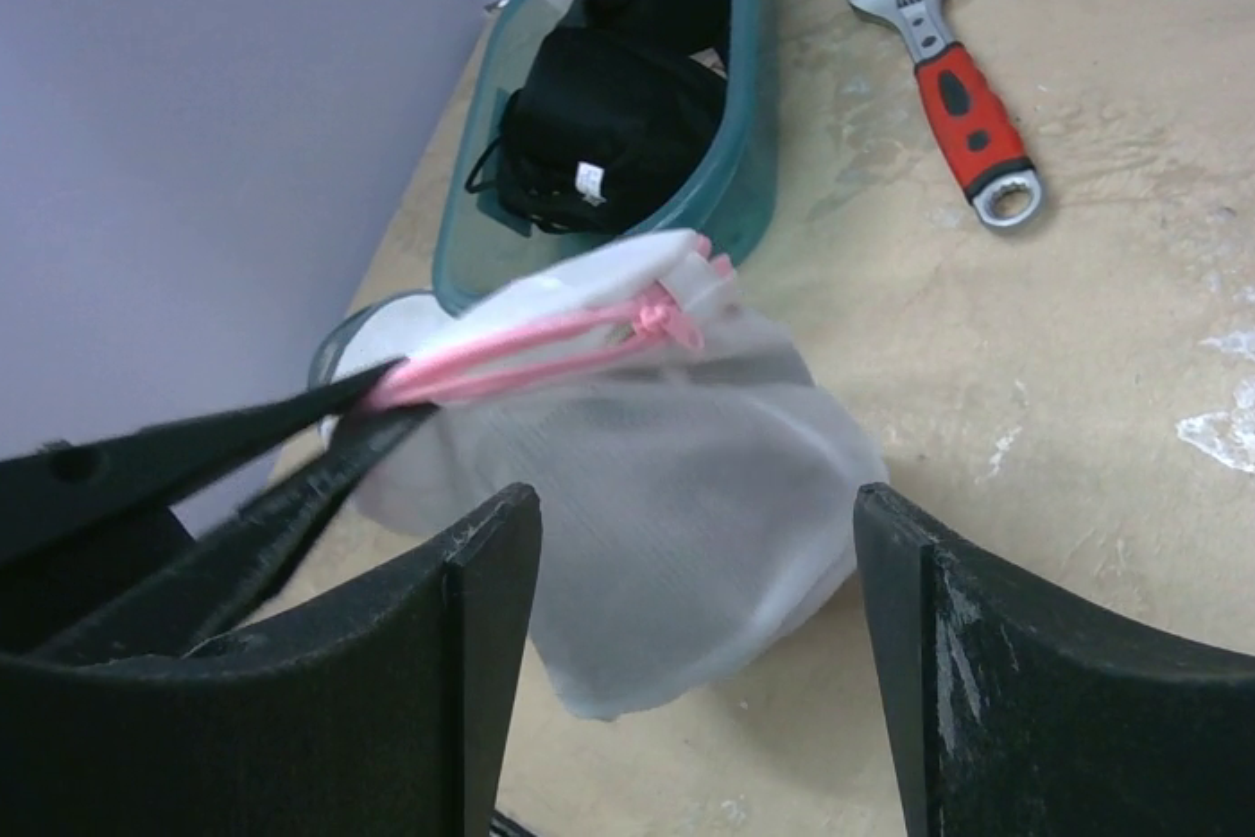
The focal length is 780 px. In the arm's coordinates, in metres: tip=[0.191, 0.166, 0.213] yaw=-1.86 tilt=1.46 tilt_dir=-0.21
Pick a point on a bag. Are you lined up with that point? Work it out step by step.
Bag: pixel (630, 396)
Spot straight below the gripper: (1016, 684)
Gap right in the picture: about -0.050 m
Gap up in the picture: about 0.059 m
Picture right, in the arm's axes = (cos(yaw), sin(yaw)) = (cos(-1.86), sin(-1.86)) = (-0.285, -0.958)
Picture up, in the arm's axes = (-sin(yaw), cos(yaw)) = (0.958, -0.285)
Move = gap right * picture right + gap up * picture up = -0.050 * (-0.285, -0.958) + 0.059 * (0.958, -0.285) = (0.071, 0.031) m
Target = tip + move = (0.191, 0.166) + (0.071, 0.031) = (0.262, 0.197) m
Length of the move = sqrt(0.071^2 + 0.031^2) = 0.077 m
Lined up (within 0.02 m)? 0.077 >= 0.02, so no
